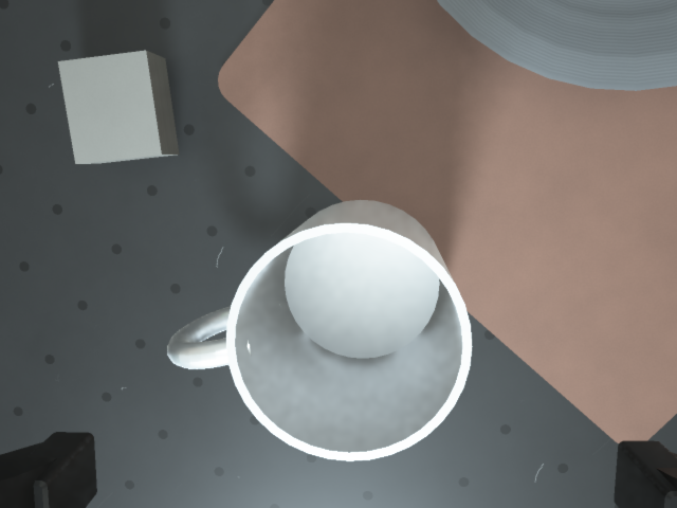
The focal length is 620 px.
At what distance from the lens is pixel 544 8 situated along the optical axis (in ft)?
0.889

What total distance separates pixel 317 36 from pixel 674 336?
22.5cm

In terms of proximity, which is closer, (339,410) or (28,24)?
(339,410)

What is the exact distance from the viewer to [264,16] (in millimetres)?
292

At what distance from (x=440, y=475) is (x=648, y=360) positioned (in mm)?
121

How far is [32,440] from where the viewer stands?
1.119ft

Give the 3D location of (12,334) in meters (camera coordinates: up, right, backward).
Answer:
(-0.043, -0.175, -0.332)

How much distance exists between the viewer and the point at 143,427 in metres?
0.334

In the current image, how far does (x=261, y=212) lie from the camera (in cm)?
31.0

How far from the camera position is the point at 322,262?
305mm

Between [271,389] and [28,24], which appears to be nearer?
[271,389]

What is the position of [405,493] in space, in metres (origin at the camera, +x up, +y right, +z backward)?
(-0.128, 0.036, -0.328)

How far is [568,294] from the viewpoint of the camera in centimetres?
30.1

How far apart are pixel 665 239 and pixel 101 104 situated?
27.3cm

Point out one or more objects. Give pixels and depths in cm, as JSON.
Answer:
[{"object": "mug", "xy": [343, 334], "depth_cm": 31.0}, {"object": "block", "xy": [119, 107], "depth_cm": 28.3}]

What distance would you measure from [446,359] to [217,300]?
136 millimetres

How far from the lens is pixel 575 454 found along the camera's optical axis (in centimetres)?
31.6

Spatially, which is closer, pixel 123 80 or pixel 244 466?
pixel 123 80
